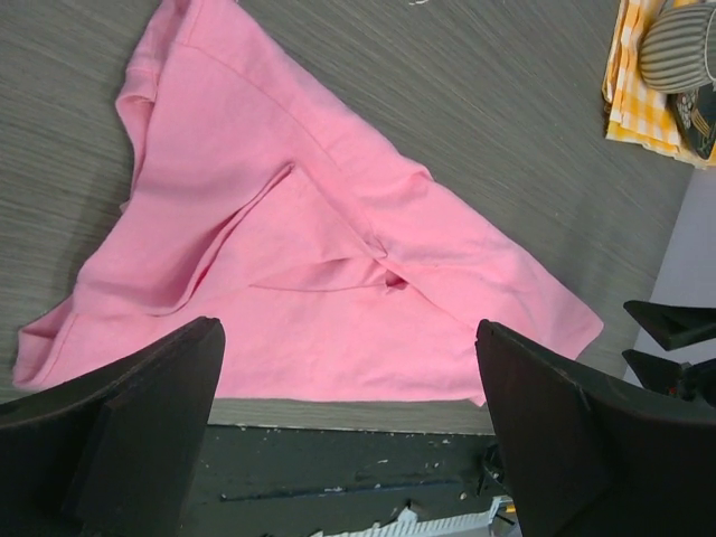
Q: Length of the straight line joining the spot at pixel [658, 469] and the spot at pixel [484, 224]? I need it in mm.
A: 395
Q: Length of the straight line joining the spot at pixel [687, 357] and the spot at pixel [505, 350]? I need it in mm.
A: 801
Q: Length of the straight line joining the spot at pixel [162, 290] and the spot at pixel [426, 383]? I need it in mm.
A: 281
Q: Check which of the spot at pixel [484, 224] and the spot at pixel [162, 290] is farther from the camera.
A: spot at pixel [484, 224]
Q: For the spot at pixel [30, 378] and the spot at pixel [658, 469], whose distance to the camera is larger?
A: spot at pixel [30, 378]
